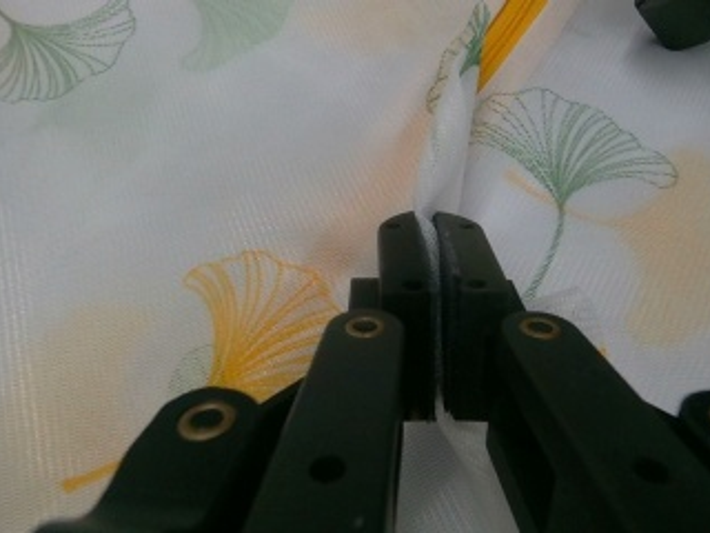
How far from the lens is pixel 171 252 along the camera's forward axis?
0.377 ft

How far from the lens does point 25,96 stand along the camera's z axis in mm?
136

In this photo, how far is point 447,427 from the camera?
0.084 metres

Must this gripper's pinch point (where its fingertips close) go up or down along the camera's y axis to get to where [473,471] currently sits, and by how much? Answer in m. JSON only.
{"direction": "down", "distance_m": 0.040}

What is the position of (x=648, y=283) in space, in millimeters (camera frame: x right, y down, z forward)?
(68, 4, 107)

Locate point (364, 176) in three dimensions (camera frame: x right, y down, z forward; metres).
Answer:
(0.003, -0.023, 0.122)

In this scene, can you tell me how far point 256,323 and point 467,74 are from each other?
0.086 m

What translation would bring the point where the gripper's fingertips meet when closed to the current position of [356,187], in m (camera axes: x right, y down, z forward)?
(-0.013, -0.015, 0.013)

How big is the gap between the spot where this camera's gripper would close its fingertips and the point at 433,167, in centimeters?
1.8

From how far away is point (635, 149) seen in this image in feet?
0.398

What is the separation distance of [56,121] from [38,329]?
0.192ft

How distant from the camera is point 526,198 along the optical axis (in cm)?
11.7

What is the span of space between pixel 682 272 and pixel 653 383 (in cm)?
2.9

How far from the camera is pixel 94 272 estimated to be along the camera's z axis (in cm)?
11.4

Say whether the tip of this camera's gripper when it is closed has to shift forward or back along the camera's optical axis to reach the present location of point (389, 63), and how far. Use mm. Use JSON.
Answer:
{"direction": "forward", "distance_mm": 31}

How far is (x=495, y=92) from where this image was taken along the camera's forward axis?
5.14 inches

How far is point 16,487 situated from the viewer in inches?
3.73

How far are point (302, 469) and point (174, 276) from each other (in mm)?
72

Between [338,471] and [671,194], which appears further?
[671,194]

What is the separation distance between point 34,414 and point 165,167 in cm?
6.2

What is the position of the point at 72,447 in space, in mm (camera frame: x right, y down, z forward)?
(-55, 35, 97)

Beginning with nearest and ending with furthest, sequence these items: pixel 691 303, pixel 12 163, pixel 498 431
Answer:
pixel 498 431 → pixel 691 303 → pixel 12 163

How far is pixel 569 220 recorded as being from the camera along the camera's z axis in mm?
114

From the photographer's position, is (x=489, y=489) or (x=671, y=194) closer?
(x=489, y=489)

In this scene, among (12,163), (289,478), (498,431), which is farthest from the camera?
(12,163)

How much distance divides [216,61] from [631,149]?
4.62 inches

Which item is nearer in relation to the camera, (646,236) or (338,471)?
(338,471)
